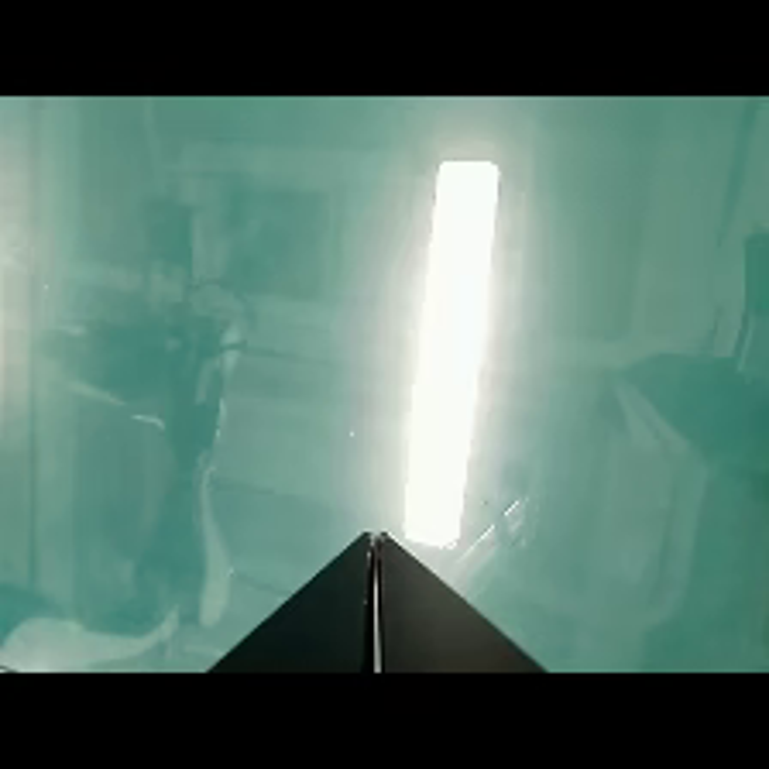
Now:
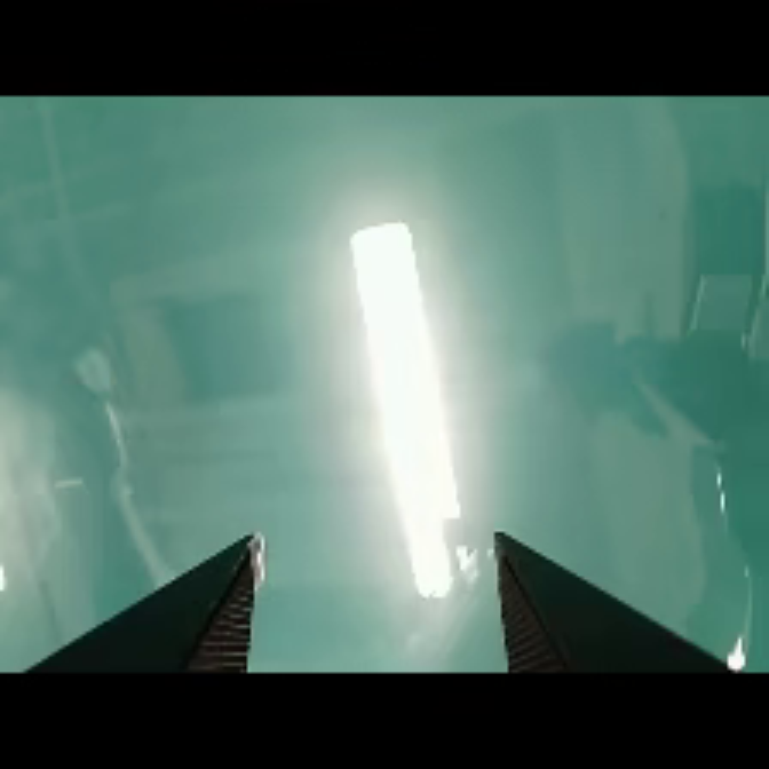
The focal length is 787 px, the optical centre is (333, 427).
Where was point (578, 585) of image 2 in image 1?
on the gripper
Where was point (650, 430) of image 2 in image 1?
out of view
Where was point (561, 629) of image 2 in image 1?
on the gripper
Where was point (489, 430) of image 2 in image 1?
out of view
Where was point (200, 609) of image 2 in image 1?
on the gripper
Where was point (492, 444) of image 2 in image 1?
out of view
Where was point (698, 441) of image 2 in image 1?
out of view
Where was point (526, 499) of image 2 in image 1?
out of view
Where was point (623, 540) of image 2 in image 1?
out of view
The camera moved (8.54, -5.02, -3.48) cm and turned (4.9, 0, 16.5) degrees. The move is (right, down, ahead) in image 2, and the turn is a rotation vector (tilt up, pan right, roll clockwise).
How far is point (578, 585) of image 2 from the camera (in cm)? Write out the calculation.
Match in image 1: it moves with the camera, so can't triangulate
Estimated depth ≈ 13.6 cm
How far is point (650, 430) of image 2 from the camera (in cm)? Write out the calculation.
Match in image 1: out of view, so can't triangulate
Estimated depth ≈ 27.3 cm
